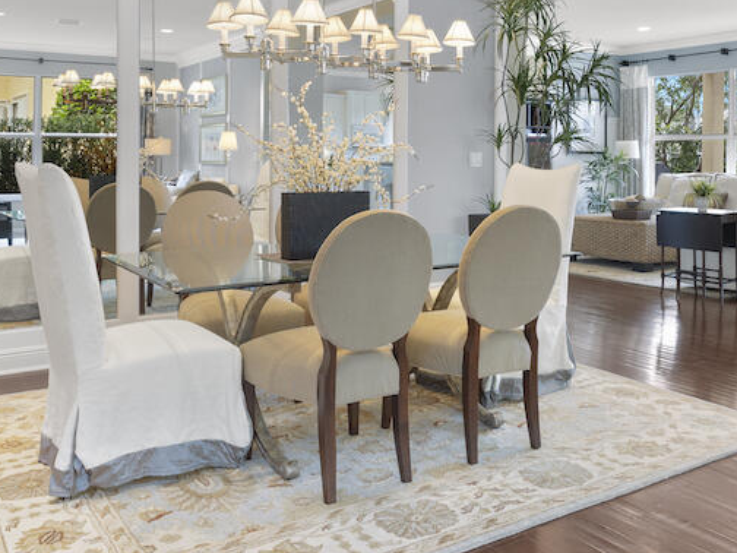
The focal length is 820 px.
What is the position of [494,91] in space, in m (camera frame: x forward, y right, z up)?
(6.24, 1.00, 1.46)

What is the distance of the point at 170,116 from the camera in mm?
4809

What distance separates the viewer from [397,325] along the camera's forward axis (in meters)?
2.81

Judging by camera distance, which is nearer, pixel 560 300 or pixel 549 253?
pixel 549 253

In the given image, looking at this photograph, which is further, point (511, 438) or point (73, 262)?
point (511, 438)

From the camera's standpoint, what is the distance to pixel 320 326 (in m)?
2.70

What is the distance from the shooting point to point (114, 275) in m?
4.85

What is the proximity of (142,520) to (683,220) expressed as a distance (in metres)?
5.09

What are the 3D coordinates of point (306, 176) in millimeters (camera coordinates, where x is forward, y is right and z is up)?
(3401, -249, 429)

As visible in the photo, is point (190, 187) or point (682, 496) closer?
point (682, 496)

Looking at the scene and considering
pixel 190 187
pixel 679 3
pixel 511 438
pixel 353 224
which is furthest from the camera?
pixel 679 3

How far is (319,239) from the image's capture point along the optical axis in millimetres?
3279

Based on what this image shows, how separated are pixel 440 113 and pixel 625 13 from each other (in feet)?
12.9

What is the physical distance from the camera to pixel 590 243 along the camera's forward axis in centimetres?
880

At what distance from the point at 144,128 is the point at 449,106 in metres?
2.31

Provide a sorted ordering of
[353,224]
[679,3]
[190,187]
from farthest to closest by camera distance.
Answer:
[679,3]
[190,187]
[353,224]

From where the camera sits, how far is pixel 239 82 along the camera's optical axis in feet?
16.1

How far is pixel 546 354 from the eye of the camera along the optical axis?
13.0ft

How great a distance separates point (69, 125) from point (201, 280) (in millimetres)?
1839

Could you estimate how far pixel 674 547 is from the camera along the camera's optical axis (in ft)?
8.16

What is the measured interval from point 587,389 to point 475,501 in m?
1.42

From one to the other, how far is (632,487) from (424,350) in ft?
2.84

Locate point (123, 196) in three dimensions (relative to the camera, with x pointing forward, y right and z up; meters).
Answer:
(4.80, -1.39, 0.48)
